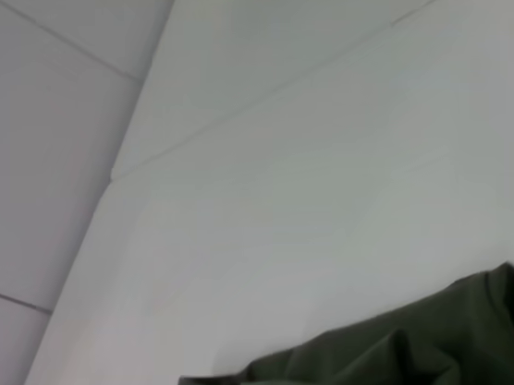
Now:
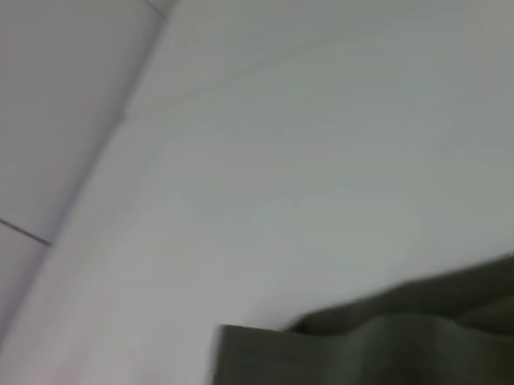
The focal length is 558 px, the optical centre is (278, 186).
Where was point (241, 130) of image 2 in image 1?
[206, 182]
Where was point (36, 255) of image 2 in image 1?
[39, 324]
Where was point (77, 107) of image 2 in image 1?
[61, 179]
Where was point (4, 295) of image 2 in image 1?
[13, 367]
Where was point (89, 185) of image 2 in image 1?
[81, 250]
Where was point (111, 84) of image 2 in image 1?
[91, 153]
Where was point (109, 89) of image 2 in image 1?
[90, 157]
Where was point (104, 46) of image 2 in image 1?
[81, 119]
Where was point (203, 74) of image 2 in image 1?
[171, 133]
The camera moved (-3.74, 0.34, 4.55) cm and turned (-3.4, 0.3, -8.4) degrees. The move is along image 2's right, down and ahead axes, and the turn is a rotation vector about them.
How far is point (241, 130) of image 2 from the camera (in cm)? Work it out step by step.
Match in image 1: (206, 182)
Lens distortion: small
Without the rotation = (206, 182) rotated by (3.4, -0.3, 8.4) degrees = (207, 138)
Shift in x = 207 - 241 = -34 px
Pixels from centre = 207 - 278 = -71 px
Depth = (focal length * move right - pixels from centre * move ahead) / shift = (558 * (-3.74) - (-71) * 4.55) / (-34) = (-2086.92 - (-323.05)) / (-34) = -1763.87 / (-34) = 51.9 cm
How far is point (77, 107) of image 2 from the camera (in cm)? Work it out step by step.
Match in image 1: (61, 179)
Lens distortion: small
Without the rotation = (61, 179) rotated by (3.4, -0.3, 8.4) degrees = (63, 114)
Shift in x = 63 - 77 = -14 px
Pixels from centre = 63 - 278 = -215 px
Depth = (focal length * move right - pixels from centre * move ahead) / shift = (558 * (-3.74) - (-215) * 4.55) / (-14) = (-2086.92 - (-978.25)) / (-14) = -1108.67 / (-14) = 79.2 cm
